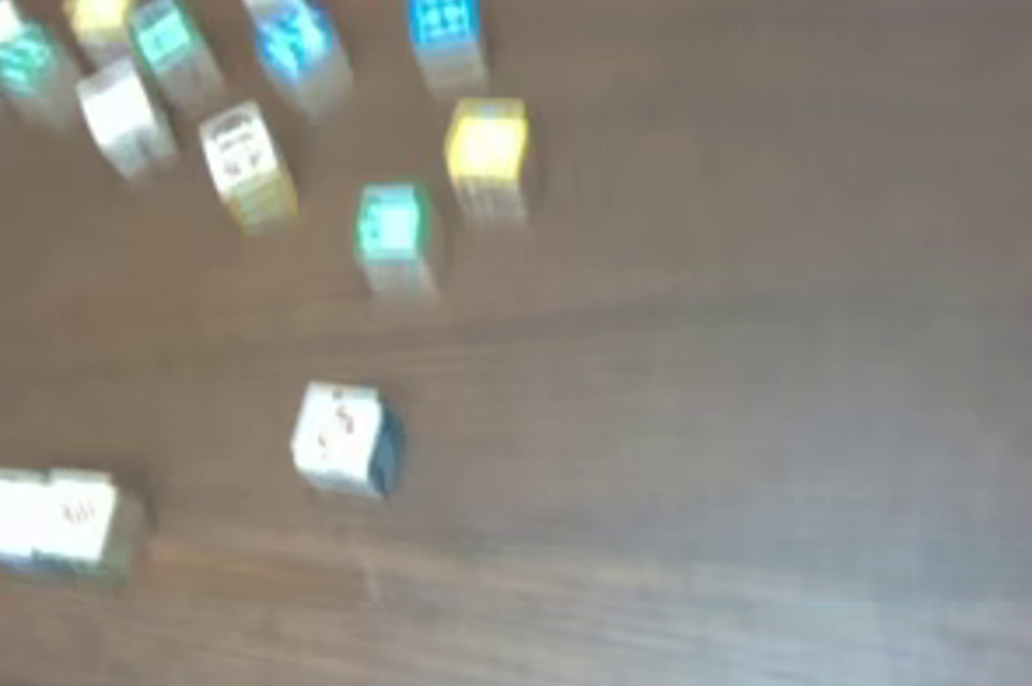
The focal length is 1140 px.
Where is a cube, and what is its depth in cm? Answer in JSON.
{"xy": [344, 428], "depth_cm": 44.0}
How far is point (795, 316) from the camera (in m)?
0.444
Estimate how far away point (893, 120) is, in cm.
46.7
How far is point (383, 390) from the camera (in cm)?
47.6
